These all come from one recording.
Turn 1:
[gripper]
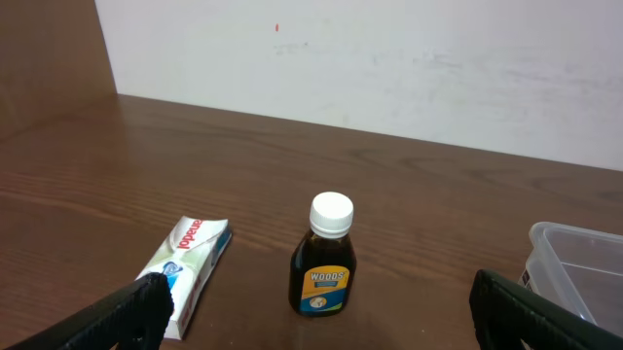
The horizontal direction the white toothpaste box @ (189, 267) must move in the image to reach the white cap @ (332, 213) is right.
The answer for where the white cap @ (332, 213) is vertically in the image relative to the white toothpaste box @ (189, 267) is up.
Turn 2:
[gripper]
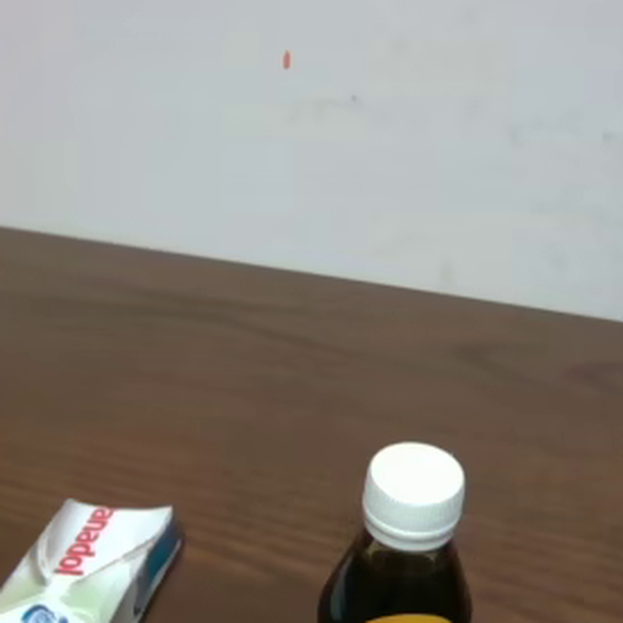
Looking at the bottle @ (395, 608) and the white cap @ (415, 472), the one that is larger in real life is the bottle.
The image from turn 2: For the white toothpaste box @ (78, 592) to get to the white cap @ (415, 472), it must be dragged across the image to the right.
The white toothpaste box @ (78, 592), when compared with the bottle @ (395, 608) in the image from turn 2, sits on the left.
